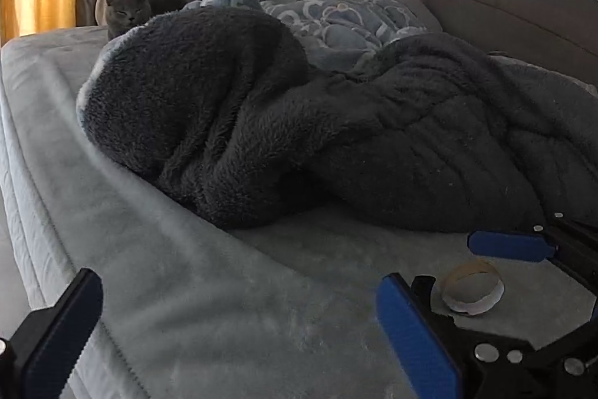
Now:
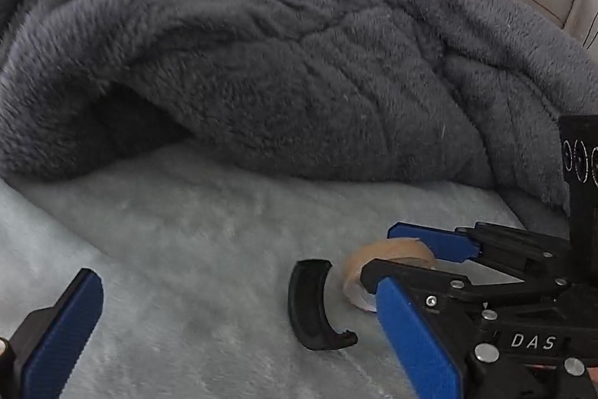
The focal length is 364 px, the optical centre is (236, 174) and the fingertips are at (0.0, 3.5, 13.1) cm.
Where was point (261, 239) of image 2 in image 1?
[388, 267]
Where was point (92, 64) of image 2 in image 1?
[294, 151]
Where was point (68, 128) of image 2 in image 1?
[270, 191]
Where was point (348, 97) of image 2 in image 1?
[440, 170]
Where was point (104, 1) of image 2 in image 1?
[300, 111]
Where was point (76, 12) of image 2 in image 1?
[284, 117]
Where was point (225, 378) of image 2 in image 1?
[378, 343]
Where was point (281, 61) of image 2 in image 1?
[398, 147]
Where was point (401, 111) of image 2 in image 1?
[476, 178]
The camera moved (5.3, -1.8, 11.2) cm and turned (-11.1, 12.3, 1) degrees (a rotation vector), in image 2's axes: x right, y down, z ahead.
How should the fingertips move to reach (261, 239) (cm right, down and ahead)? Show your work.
Match in image 1: (388, 267)
Lens distortion: too large to triangulate
Depth: about 21.6 cm
Right of the camera = (x - centre x) * depth / focal length = (261 - 236) * 21.6 / 364 = 1.5 cm
Down from the camera = (y - centre y) * depth / focal length = (239 - 174) * 21.6 / 364 = 3.9 cm
From the fingertips = (right, down, depth) - fingertips = (1.5, 3.9, 21.6) - (0.0, 3.5, 13.1) = (1.5, 0.4, 8.5) cm
Between the fingers? no
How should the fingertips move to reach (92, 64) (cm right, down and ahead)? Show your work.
Match in image 1: (294, 151)
Lens distortion: too large to triangulate
Depth: about 15.7 cm
Right of the camera: about -6.8 cm
Down from the camera: about -5.2 cm
From the fingertips = (right, down, depth) - fingertips = (-6.8, -5.2, 15.7) - (0.0, 3.5, 13.1) = (-6.8, -8.7, 2.6) cm
Between the fingers? no
